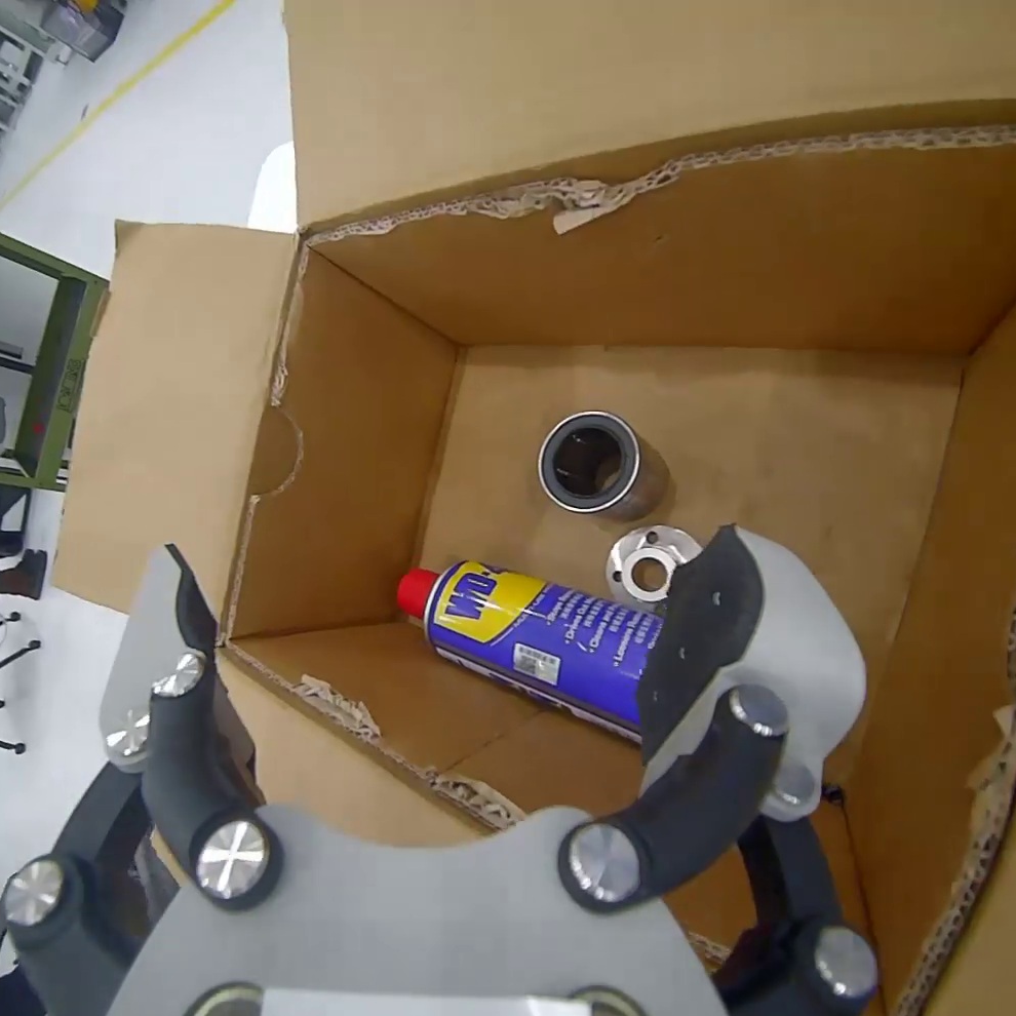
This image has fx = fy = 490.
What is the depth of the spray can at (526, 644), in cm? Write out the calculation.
True span ≈ 5.9 cm
Edge pixels: (510, 684), (551, 584)
Span in the image = √((551 - 510)² + (684 - 584)²) = 108 px
Depth = focal length × true span / span in the image = 490 × 5.9 / 108 = 26.8 cm
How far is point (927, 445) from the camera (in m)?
0.21
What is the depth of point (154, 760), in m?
0.07
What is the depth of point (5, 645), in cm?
270.1
